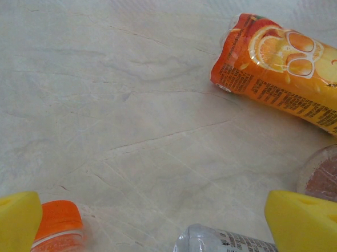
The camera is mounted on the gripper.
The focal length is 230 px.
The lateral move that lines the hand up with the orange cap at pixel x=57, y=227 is 0.044 meters to the left.
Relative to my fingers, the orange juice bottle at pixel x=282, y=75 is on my right.
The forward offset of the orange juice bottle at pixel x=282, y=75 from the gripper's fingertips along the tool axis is 0.086 meters.
